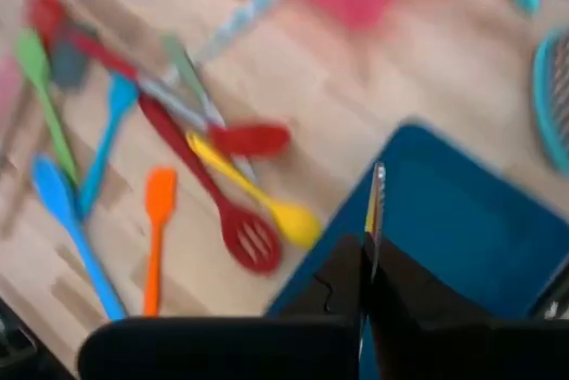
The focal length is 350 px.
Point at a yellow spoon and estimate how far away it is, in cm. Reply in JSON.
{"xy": [299, 224], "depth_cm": 39.5}
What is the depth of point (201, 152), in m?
0.415
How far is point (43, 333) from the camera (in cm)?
44.6
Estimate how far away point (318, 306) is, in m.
0.062
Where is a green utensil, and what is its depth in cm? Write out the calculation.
Position in the image: (31, 59)
Edge pixels: (22, 30), (75, 183)
Size in pixels = √((75 − 22)² + (183 − 30)²) = 162 px
Actual size ≈ 21.3 cm
Depth = focal length × actual size ÷ size in pixels = 350 × 21.3 ÷ 162 = 46.0 cm
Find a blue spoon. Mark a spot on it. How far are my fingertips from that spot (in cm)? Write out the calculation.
Where the fingertips would meet: pixel (363, 245), depth ≈ 10.9 cm
Blue spoon: pixel (124, 93), depth ≈ 43.8 cm
Forward = object depth − fingertip depth = 43.8 − 10.9 = 32.9 cm
Right of the fingertips ≈ -26.9 cm
Down from the fingertips ≈ -13.4 cm
Straight-line distance = √(forward² + right² + down²) = √(32.9² + (-26.9)² + (-13.4)²) = 44.6 cm
